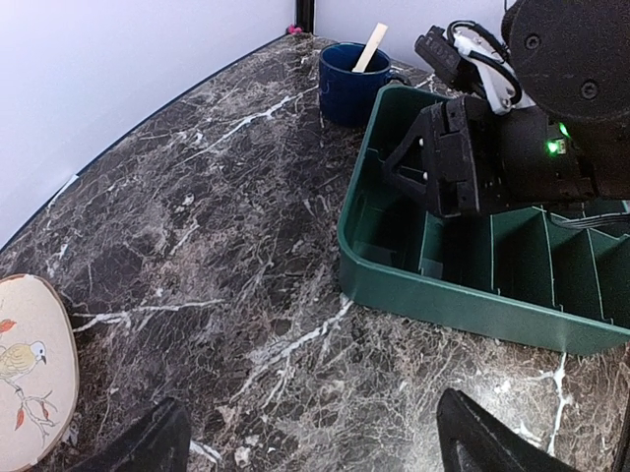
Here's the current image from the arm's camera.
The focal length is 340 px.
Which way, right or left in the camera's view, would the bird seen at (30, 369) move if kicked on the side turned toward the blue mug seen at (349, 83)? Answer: left
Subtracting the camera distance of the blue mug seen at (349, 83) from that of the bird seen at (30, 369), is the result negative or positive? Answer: negative
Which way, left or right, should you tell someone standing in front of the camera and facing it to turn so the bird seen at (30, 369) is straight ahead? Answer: right
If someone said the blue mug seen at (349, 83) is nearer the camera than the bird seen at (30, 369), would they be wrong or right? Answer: wrong
